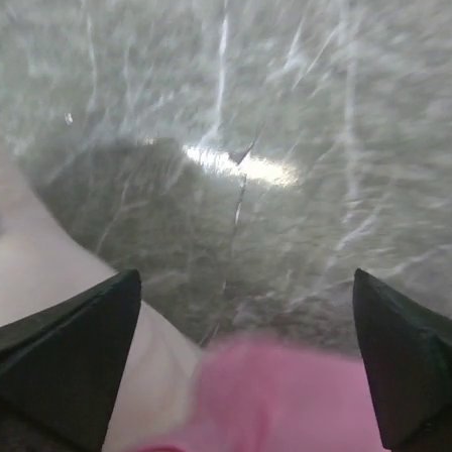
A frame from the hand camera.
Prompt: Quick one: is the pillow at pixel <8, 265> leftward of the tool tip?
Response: yep

